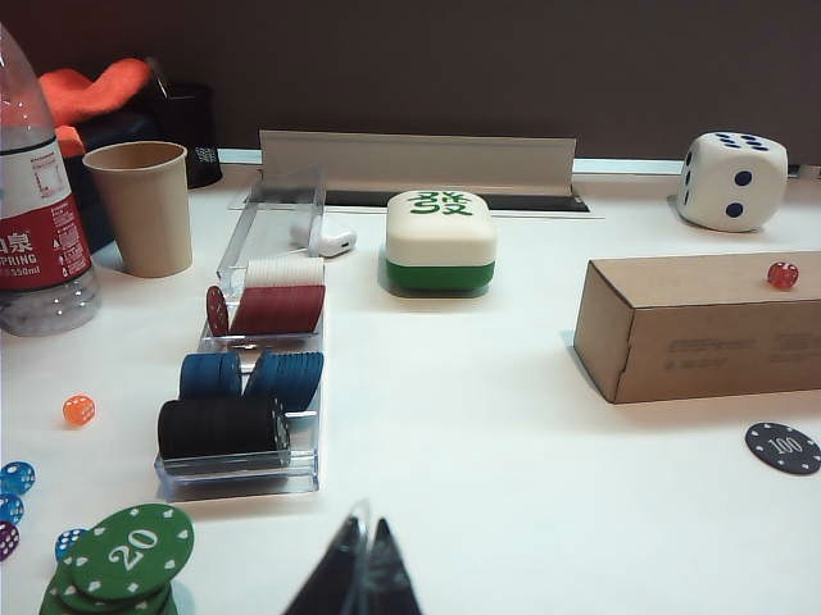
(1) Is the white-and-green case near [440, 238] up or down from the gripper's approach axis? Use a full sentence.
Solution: In the gripper's own frame, pointing straight at the white-and-green case near [440, 238] requires the gripper to move down.
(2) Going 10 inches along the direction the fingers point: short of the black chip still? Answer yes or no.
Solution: No.
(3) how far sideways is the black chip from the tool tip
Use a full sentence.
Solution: The arm's lateral step to align the jaws with the black chip is 8.2 inches to the right.
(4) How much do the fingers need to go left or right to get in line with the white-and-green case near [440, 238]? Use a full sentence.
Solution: The side-to-side move that centers the gripper on the white-and-green case is 0.8 inches to the right.
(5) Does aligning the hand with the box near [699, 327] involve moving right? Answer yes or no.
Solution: Yes.
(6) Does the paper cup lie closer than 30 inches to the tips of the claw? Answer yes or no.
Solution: Yes.
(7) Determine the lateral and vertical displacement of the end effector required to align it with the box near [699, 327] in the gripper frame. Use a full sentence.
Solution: To center the box near [699, 327] on the tool axis, the gripper moves 6.6 inches to the right and 3.6 inches down.
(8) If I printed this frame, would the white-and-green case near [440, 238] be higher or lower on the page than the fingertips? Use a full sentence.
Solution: In the frame, the white-and-green case near [440, 238] appears higher than the fingertips.
